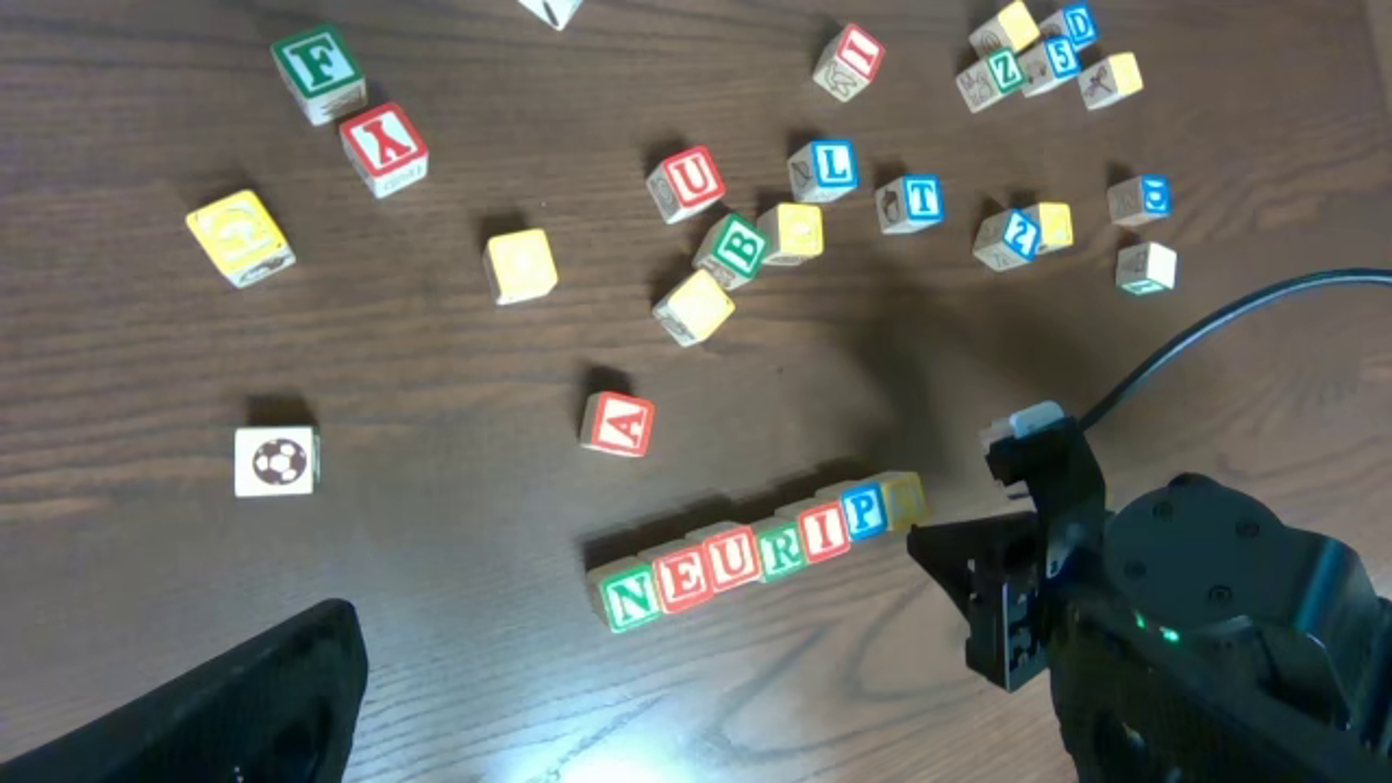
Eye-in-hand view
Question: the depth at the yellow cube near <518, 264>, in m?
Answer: about 0.365 metres

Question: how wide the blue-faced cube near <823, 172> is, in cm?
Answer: about 4.2 centimetres

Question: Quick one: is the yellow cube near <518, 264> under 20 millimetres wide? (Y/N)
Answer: N

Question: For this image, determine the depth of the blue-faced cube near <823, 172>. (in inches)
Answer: about 17.2 inches

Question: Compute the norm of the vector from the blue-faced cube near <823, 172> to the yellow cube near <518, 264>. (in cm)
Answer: about 19.7 centimetres

